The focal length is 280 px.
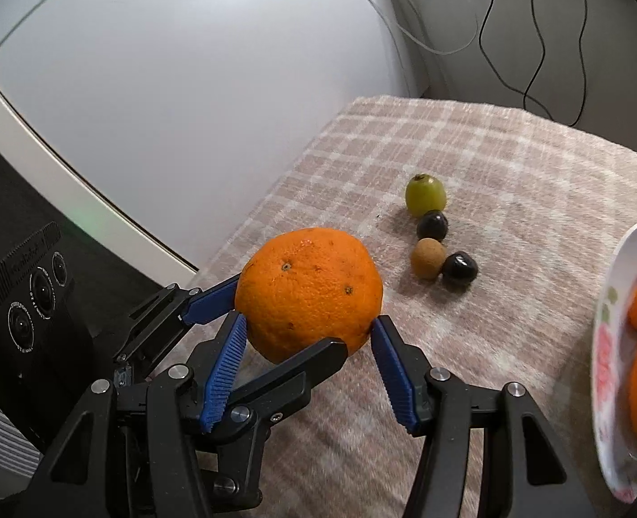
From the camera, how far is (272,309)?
0.112 m

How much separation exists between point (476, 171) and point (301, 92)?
26.0 cm

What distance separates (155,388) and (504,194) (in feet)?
0.811

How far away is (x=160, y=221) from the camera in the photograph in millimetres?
281

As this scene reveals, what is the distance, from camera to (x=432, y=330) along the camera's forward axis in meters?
0.162

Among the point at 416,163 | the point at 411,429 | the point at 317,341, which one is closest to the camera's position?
the point at 411,429

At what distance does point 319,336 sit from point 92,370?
0.121 metres

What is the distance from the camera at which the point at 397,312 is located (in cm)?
18.0

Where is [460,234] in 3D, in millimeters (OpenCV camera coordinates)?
(106, -17, 188)

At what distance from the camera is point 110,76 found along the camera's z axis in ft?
0.567

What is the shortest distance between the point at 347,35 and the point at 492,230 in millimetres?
387

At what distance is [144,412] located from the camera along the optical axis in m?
0.061

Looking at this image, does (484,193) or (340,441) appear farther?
(484,193)

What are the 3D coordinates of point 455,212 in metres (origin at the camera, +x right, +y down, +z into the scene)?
(0.109, -0.036, 0.199)

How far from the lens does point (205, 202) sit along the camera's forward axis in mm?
311

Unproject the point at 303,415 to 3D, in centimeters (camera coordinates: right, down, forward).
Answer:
(-0.9, 10.7, 16.7)

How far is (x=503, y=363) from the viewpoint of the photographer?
0.128 meters

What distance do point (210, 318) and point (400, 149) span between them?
23.7cm

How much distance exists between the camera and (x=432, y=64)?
0.463 metres

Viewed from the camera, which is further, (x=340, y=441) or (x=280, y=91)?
(x=280, y=91)

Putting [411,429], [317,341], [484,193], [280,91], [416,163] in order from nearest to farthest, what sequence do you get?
[411,429], [317,341], [484,193], [416,163], [280,91]

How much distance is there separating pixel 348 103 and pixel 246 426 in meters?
0.449

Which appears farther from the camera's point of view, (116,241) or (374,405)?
(116,241)
